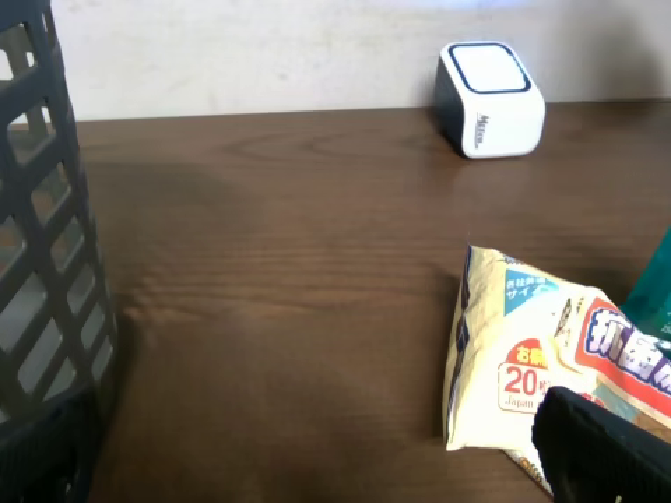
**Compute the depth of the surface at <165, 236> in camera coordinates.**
It's 36.7 centimeters away.

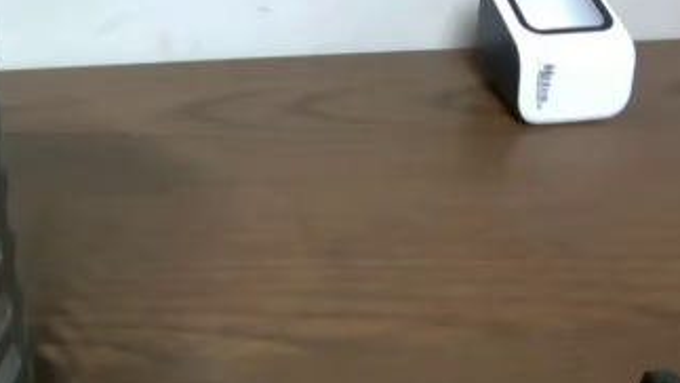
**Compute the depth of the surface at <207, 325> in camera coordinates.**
It's 33.5 centimeters away.

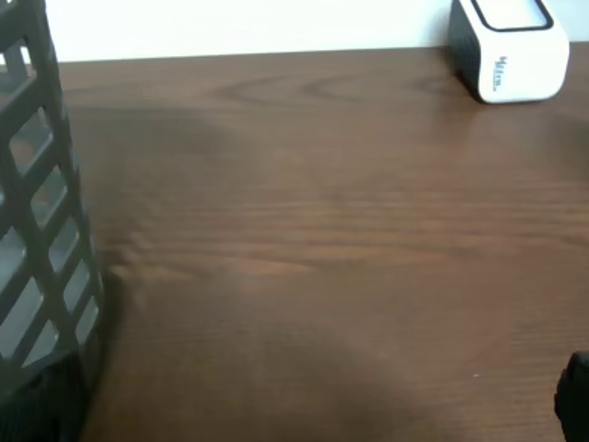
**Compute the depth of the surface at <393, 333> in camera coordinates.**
It's 27.0 centimeters away.

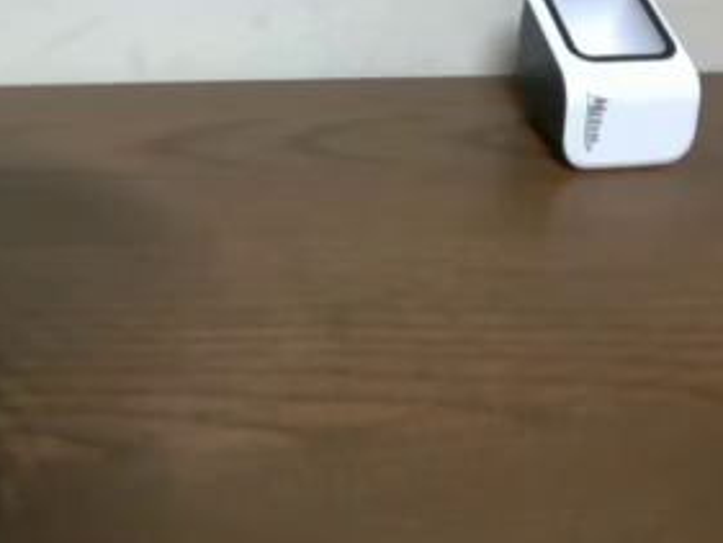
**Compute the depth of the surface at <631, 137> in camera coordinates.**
It's 48.8 centimeters away.

